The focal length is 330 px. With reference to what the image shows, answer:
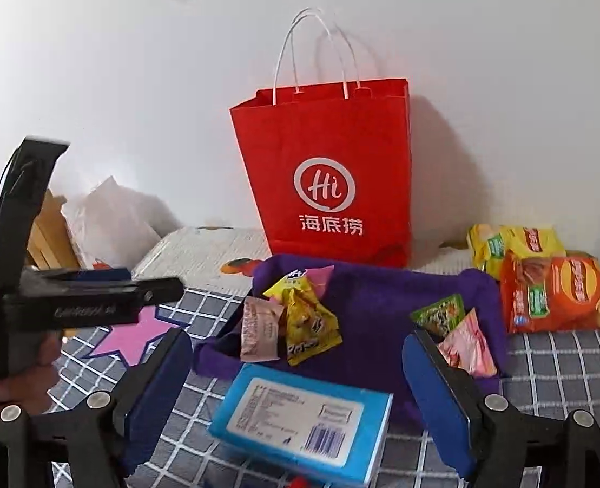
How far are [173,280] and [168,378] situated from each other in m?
0.15

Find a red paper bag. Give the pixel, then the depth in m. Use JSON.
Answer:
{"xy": [329, 180], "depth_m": 0.431}

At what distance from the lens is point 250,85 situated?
0.50 meters

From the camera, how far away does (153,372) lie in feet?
0.28

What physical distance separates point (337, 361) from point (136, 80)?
24.27 inches

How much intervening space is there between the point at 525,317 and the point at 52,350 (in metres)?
0.48

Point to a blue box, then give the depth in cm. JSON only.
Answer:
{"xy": [307, 418], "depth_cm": 26.9}

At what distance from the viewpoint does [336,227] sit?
480 millimetres

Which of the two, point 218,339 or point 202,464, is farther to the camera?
point 218,339

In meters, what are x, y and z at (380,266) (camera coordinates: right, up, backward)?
(0.122, -0.034, -0.495)

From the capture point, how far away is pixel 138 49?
1.647 ft

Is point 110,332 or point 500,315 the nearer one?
point 500,315

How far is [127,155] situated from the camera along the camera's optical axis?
2.181 feet

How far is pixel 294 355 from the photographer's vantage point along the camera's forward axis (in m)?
0.38

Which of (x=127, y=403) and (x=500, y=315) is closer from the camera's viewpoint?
(x=127, y=403)

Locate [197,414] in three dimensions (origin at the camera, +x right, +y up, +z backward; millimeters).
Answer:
(-120, -200, -342)

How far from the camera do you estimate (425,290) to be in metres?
0.43

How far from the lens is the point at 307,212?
480 millimetres

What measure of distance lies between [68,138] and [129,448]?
0.91 metres

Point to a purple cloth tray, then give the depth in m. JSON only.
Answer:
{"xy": [373, 304], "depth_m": 0.446}
